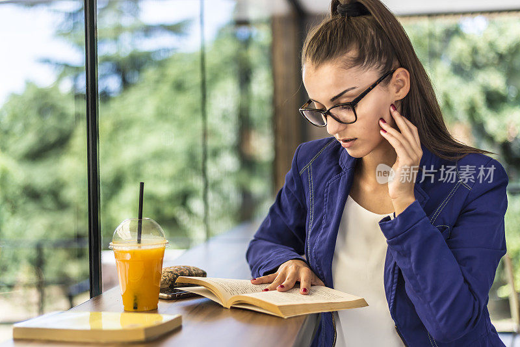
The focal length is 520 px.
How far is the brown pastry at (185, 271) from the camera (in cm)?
118.6
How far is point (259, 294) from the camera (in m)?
1.03
